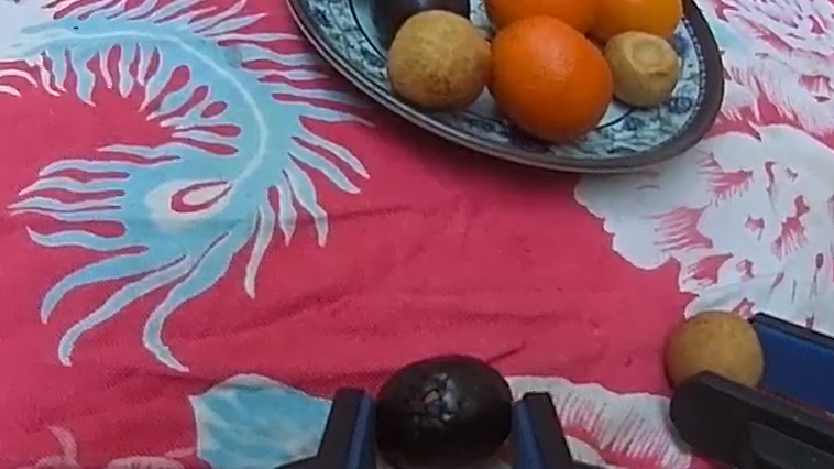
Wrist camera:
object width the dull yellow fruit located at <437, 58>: 2.5 cm
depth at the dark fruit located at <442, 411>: 11.7 cm
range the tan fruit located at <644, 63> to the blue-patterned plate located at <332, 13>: 9.2 cm
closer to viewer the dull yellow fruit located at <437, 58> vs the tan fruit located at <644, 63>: the dull yellow fruit
